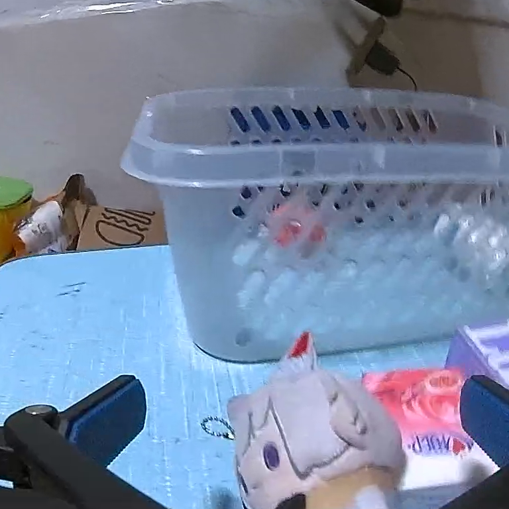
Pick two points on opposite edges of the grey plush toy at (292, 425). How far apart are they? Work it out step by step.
Real size ≈ 6.1 cm
Edge pixels: (232, 427), (397, 423)
Size in pixels = √((397 − 232)² + (427 − 423)²) = 165 px
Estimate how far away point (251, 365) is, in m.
0.277
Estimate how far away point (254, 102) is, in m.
0.363
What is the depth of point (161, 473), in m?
0.203
